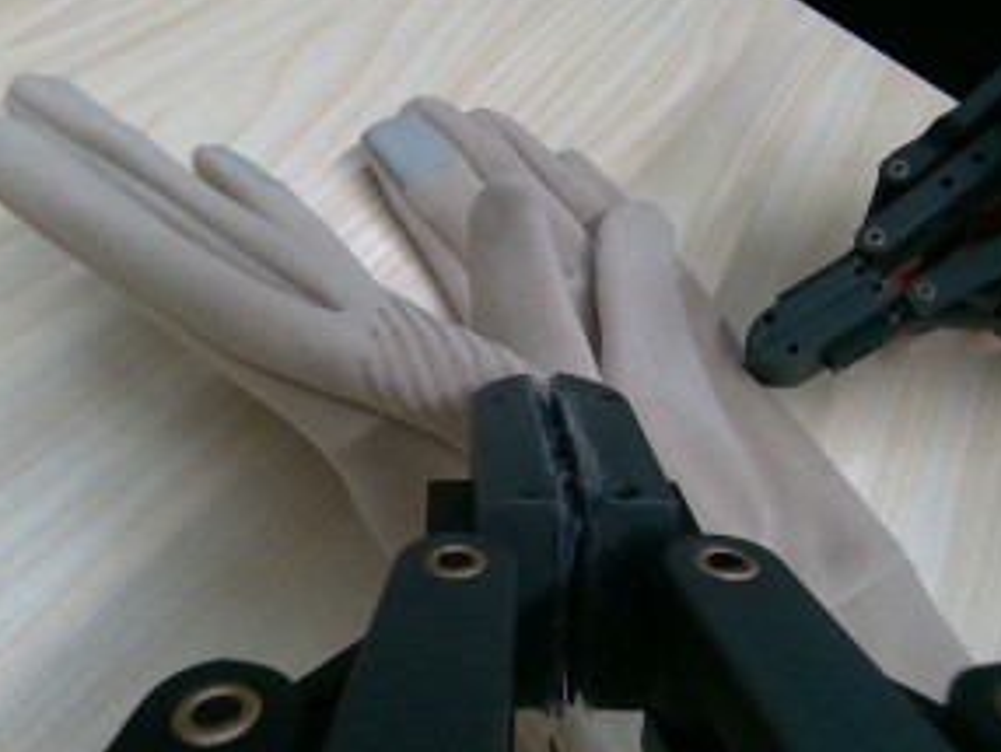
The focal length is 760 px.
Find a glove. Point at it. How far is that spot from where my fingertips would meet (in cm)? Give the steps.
Where the fingertips would meet: pixel (541, 442), depth ≈ 11.4 cm
Glove: pixel (771, 487), depth ≈ 20.9 cm
Ahead = object depth − fingertip depth = 20.9 − 11.4 = 9.5 cm
Right of the fingertips ≈ 7.2 cm
Down from the fingertips ≈ 1.9 cm
Straight-line distance = √(ahead² + right² + down²) = √(9.5² + 7.2² + 1.9²) = 12.1 cm
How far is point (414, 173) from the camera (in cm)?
23.1
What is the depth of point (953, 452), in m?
0.252
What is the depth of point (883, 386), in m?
0.258
